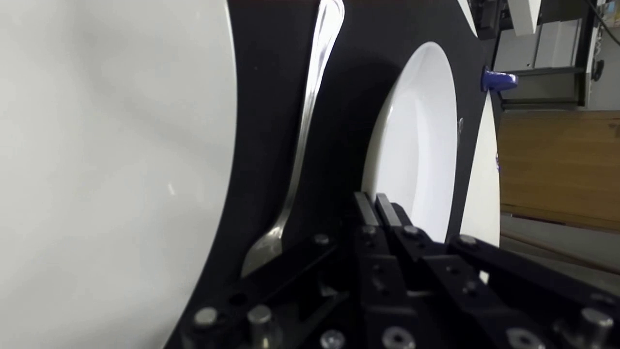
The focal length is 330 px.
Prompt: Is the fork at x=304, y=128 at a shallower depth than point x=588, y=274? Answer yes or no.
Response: yes

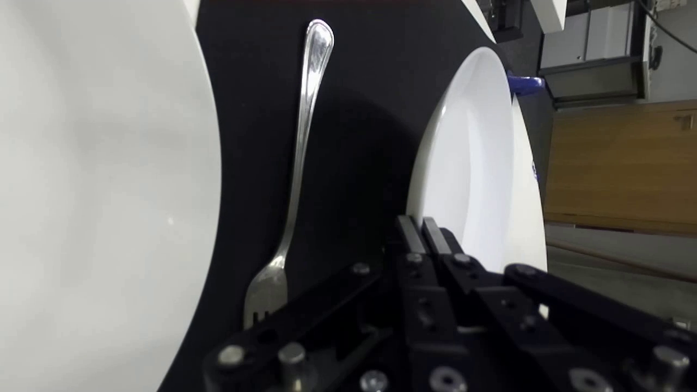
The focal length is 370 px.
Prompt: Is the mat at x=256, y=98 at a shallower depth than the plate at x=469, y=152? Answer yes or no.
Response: yes

